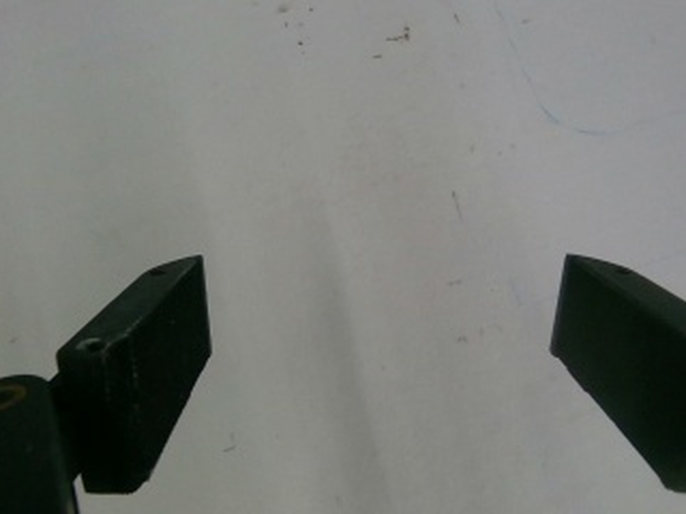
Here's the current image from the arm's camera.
**Question:** Find the distance between pixel <221, 478> and the camera.
**Answer:** About 20cm

**Question:** Length of the straight line joining pixel <429, 309> and pixel <322, 204>?
**Answer:** About 7cm

**Question:** Calculate the distance from pixel <215, 279> to pixel <221, 478>.
**Answer:** About 9cm

**Question:** please estimate depth for pixel <155, 91>
**Answer:** About 23cm

**Question:** What's the z-distance of pixel <322, 204> from the camera?
**Answer:** About 23cm

